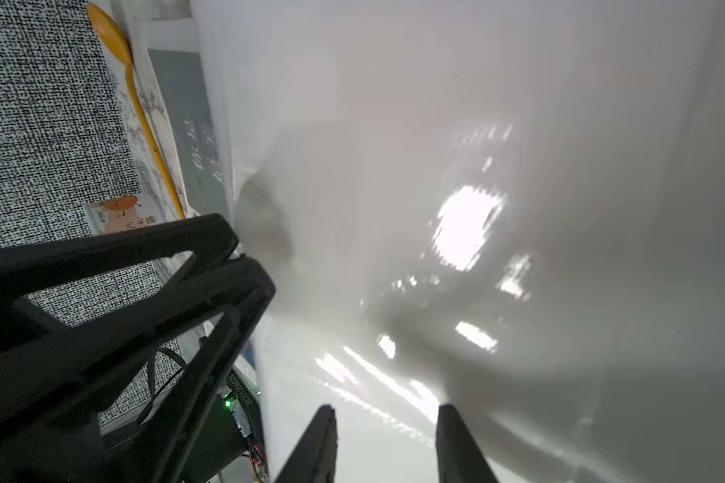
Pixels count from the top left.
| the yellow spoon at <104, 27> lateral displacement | Left by 23.7 cm. |
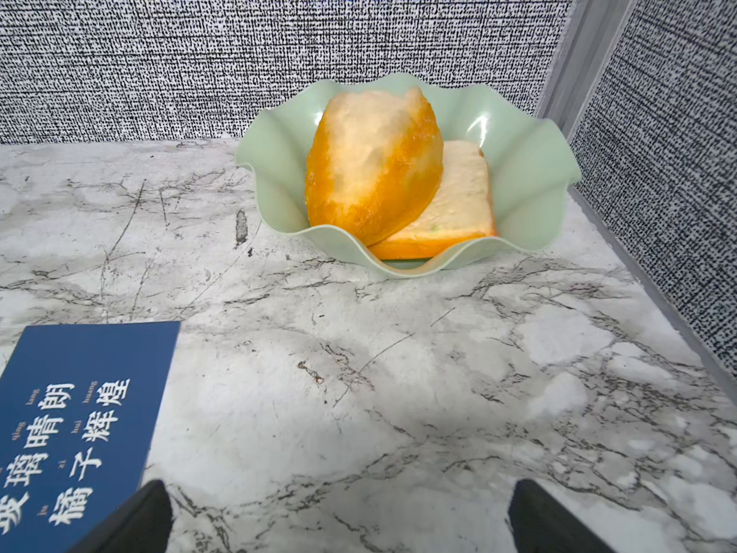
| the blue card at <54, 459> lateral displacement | Left by 14.2 cm. |
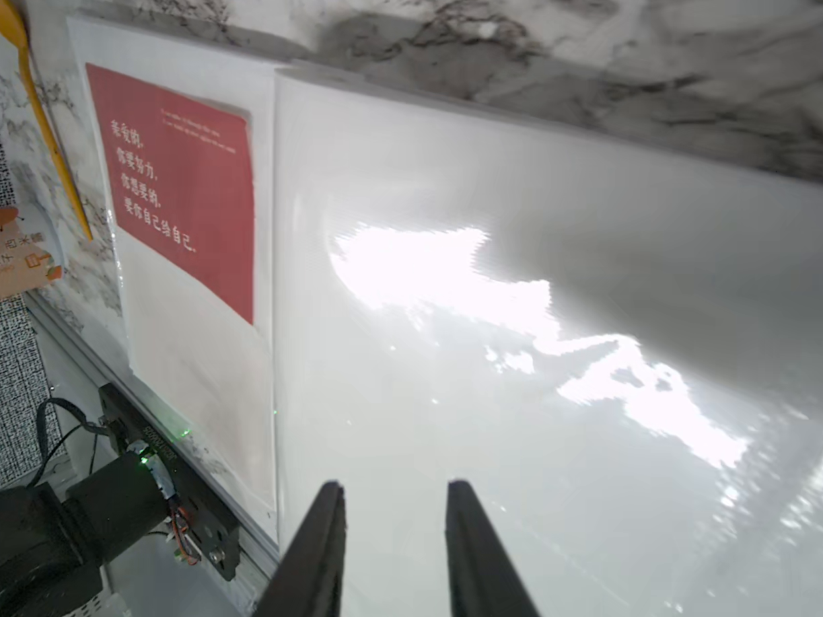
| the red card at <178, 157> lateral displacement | Left by 11.1 cm. |
